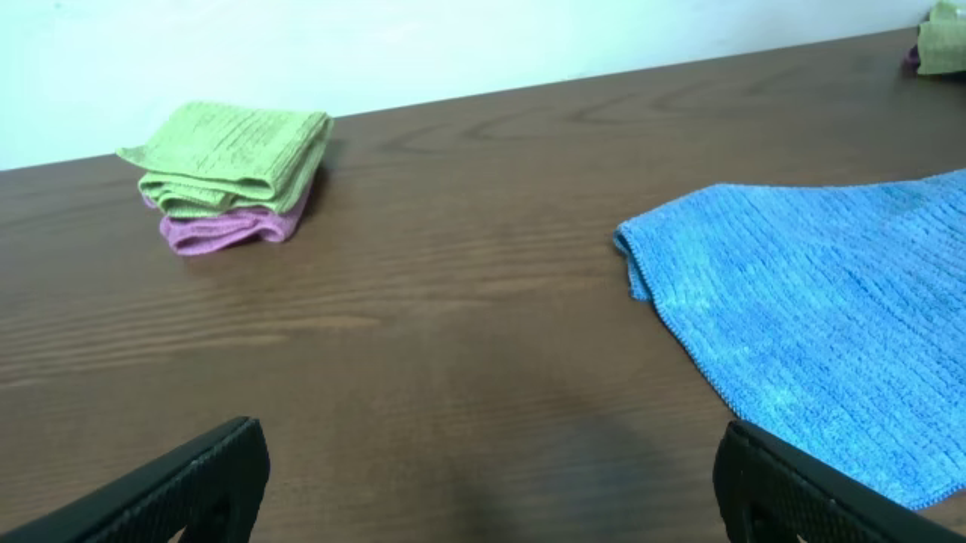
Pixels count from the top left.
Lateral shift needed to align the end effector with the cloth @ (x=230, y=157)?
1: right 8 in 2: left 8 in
2
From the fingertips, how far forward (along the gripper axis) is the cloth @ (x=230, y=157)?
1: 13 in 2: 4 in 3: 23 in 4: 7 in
1
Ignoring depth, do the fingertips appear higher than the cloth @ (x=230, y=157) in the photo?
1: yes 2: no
2
